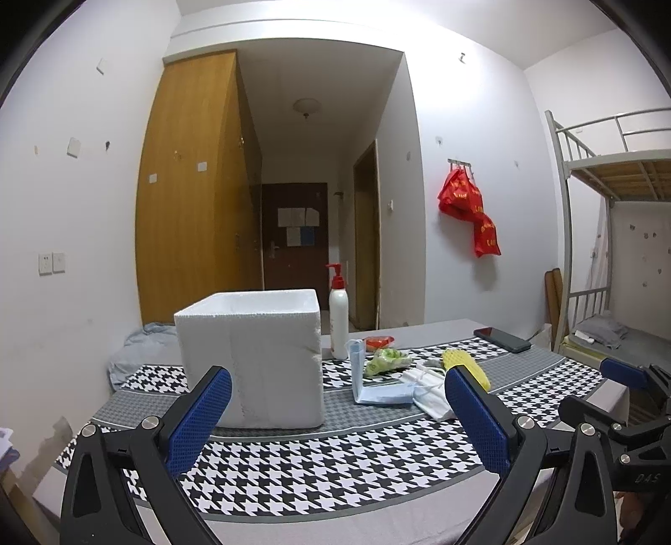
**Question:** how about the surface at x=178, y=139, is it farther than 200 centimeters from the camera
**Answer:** No.

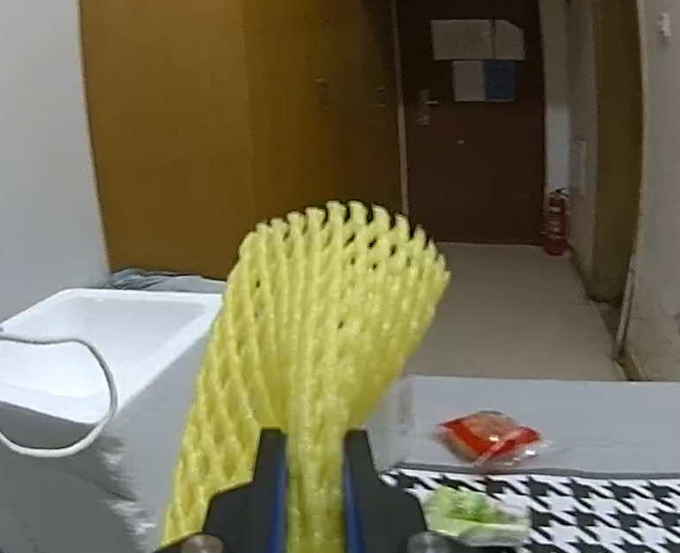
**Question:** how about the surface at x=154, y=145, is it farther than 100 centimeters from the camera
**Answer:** Yes.

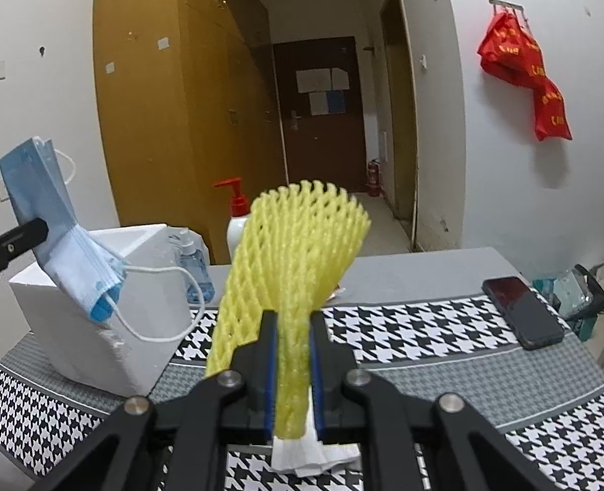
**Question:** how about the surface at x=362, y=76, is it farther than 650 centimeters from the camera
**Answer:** No.

